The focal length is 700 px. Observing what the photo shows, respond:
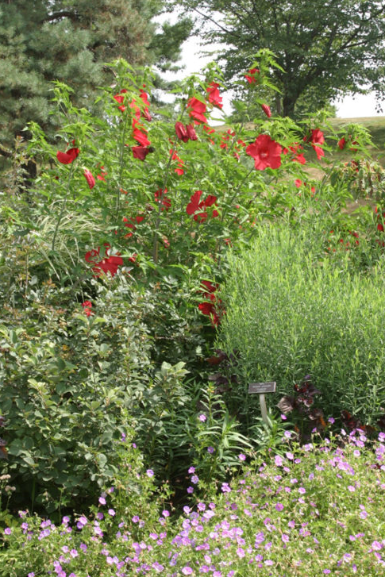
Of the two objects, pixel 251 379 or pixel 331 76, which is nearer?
pixel 251 379

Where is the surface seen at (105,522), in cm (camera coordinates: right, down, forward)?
(-33, 89, 267)

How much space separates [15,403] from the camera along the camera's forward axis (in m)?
3.01

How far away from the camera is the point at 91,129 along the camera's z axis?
4202mm

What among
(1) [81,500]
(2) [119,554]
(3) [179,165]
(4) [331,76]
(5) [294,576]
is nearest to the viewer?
(5) [294,576]

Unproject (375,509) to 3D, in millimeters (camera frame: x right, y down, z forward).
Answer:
(617, 742, 2350)

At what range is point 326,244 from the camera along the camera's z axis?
4.42 m

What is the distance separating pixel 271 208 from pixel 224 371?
147 centimetres

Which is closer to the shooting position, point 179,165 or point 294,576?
point 294,576

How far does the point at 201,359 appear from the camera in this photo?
12.7 feet

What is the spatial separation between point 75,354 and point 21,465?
1.70 feet

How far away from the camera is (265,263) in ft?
11.6

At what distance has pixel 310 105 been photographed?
1976 cm

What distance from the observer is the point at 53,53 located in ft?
39.1

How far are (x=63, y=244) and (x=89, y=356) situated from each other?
1188mm

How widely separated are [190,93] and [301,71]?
15688mm

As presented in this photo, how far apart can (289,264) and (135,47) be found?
10.8 meters

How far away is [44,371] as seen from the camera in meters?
2.92

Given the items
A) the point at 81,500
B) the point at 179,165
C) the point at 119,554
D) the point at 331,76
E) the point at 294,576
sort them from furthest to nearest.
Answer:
the point at 331,76, the point at 179,165, the point at 81,500, the point at 119,554, the point at 294,576

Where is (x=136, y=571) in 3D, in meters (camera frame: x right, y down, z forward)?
(-0.18, 0.92, 2.29)

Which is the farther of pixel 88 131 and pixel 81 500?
pixel 88 131

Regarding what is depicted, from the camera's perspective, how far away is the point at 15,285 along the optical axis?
3748mm

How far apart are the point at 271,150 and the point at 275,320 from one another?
1.03 m
